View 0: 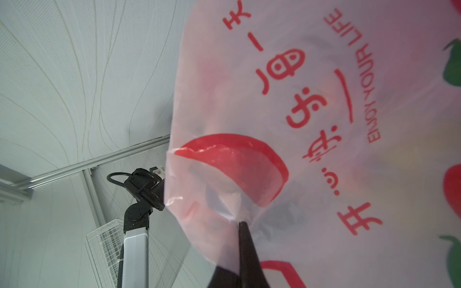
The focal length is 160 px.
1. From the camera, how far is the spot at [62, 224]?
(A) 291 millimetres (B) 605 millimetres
B
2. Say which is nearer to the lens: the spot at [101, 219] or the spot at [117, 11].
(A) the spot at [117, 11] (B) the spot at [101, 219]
A
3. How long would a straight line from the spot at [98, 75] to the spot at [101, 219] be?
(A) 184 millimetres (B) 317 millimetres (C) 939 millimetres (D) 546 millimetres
D
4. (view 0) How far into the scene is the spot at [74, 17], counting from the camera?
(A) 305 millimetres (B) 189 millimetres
A
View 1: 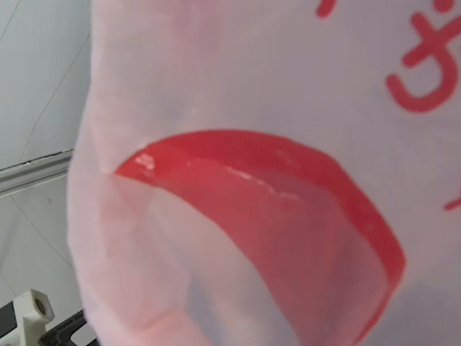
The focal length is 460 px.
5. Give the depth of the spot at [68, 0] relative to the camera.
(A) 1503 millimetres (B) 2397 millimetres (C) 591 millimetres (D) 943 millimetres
C
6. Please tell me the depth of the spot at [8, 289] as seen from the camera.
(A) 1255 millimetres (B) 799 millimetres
B
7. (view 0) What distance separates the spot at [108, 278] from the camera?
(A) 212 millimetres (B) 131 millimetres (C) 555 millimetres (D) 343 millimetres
C
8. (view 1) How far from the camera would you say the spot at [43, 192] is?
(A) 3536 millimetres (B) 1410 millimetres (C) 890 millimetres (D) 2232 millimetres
C
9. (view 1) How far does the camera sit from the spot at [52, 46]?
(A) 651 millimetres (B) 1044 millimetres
A
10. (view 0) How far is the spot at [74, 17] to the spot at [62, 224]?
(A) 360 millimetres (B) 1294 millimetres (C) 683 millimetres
C
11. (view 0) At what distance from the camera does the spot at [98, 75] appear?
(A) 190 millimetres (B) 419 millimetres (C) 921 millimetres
B
